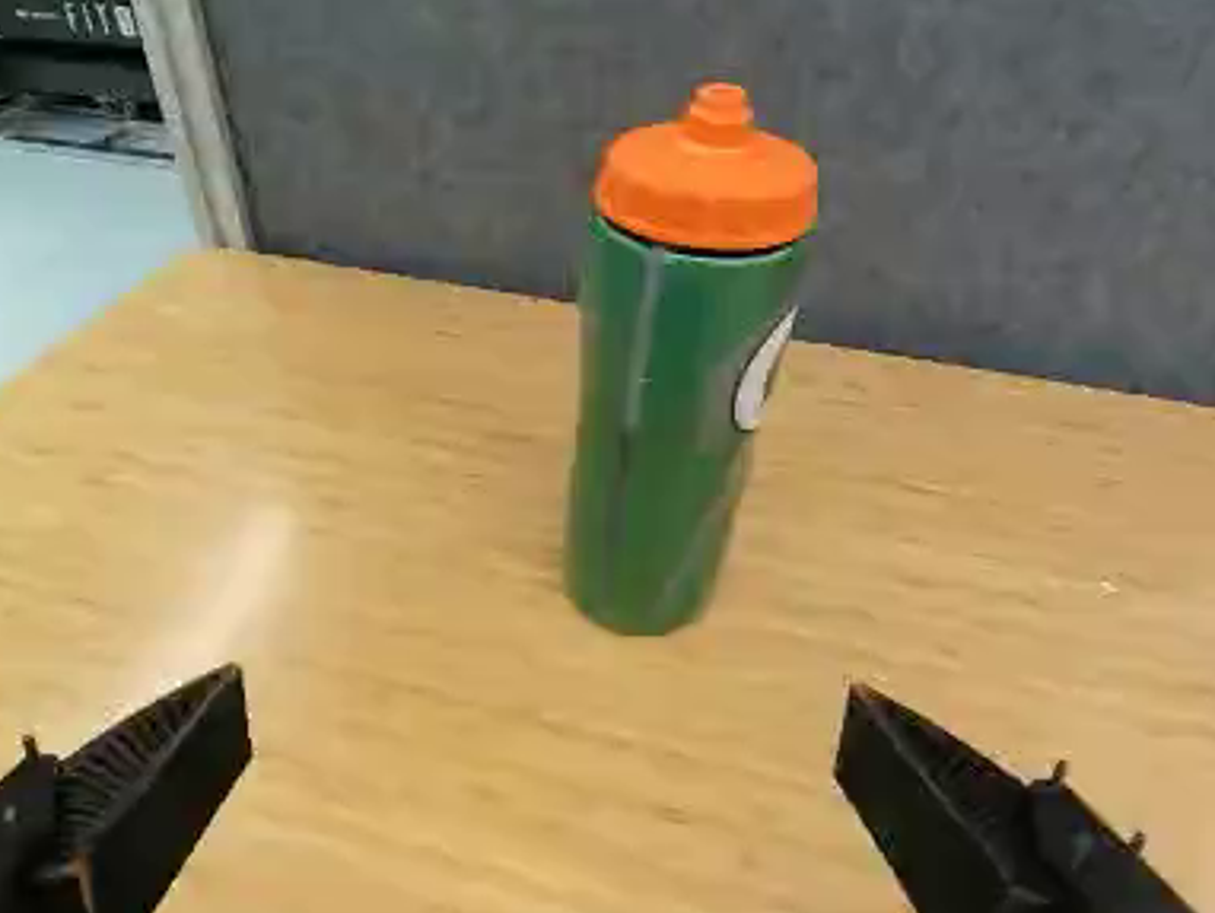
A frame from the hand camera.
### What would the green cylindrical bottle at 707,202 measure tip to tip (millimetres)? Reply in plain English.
Taking its longest dimension, the green cylindrical bottle at 707,202 measures about 217 millimetres.

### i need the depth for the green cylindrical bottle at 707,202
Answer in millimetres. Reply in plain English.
Measured from the camera, the green cylindrical bottle at 707,202 is 219 millimetres away.

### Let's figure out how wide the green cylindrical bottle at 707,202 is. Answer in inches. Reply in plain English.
The true width of the green cylindrical bottle at 707,202 is 2.6 inches.

